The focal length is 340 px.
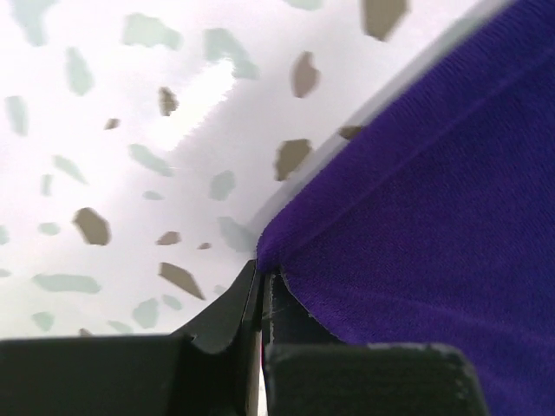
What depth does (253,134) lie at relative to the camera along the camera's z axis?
12.3cm

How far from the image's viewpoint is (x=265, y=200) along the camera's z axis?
0.136m

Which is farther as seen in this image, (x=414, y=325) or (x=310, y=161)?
(x=414, y=325)

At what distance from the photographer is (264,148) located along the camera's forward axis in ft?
0.412

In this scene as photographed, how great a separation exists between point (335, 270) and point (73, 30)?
0.128 metres

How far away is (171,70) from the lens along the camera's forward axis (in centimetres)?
11.3

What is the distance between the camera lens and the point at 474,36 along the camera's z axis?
4.11 inches

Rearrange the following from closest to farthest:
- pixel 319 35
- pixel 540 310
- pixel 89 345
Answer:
1. pixel 89 345
2. pixel 319 35
3. pixel 540 310

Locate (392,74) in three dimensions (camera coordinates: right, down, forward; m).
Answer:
(0.036, -0.045, 0.111)

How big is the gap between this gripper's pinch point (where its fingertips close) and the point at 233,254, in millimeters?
15

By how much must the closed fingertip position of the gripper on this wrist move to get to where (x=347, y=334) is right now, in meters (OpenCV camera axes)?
(0.038, 0.033, 0.008)

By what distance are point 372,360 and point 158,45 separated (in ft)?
0.375

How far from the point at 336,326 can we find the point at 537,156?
10.5cm

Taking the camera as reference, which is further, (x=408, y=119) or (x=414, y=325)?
(x=414, y=325)

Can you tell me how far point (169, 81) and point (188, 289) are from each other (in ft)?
0.308

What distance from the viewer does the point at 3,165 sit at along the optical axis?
13.2 cm

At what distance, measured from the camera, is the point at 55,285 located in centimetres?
16.3

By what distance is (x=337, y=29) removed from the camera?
0.105m

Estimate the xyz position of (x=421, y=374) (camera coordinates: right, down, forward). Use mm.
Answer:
(13, 15, 31)

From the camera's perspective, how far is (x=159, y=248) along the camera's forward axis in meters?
0.149

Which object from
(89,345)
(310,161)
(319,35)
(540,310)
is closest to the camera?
(89,345)

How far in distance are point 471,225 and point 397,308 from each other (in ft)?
0.157

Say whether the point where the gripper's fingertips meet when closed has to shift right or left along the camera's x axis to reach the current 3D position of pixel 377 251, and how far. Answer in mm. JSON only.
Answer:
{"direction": "right", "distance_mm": 47}

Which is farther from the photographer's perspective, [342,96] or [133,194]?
[133,194]

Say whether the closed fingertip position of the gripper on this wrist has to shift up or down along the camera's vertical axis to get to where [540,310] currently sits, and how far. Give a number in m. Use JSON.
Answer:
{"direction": "down", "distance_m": 0.020}

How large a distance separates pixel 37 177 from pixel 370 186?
0.433ft

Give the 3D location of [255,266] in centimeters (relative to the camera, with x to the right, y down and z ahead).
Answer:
(-1.1, 2.2, 13.3)
